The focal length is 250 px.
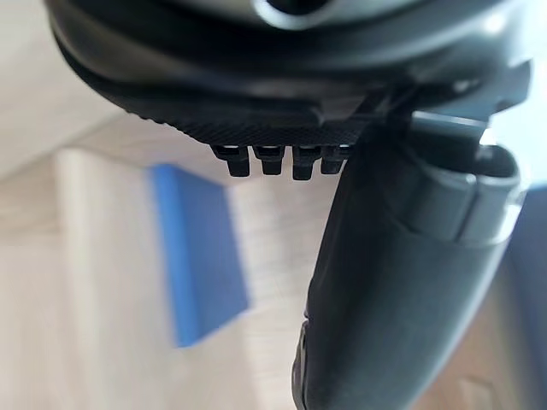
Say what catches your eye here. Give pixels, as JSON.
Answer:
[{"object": "folder", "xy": [201, 257]}]

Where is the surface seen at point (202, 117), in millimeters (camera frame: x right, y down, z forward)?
(-18, -22, 55)

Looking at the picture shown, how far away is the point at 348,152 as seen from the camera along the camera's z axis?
106 mm

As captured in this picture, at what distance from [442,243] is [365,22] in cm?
4.0

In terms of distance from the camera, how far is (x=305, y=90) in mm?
47

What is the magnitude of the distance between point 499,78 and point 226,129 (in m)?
0.056

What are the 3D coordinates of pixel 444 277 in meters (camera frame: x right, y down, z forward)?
(0.031, 0.012, 0.050)

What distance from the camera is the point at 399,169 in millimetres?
49

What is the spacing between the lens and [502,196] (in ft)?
0.148

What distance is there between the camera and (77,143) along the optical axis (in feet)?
0.975

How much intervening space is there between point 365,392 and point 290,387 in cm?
57.5

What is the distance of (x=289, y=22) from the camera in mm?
39

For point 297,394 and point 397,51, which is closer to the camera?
point 397,51

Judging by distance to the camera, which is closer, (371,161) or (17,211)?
(371,161)

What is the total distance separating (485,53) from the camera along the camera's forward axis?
1.65 inches

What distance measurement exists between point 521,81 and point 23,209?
23.27 inches

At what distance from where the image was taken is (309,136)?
0.066 metres

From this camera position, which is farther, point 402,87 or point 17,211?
point 17,211
